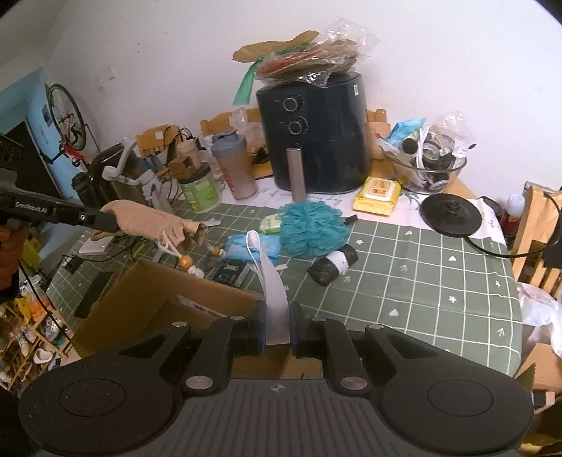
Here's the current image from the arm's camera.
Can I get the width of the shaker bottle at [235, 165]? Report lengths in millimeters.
78
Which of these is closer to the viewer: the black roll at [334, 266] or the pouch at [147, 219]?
pouch
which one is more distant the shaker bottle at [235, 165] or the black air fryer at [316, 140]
shaker bottle
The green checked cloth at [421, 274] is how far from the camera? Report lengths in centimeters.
41.3
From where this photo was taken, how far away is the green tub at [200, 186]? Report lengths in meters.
0.670
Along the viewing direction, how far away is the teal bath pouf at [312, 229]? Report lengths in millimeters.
436
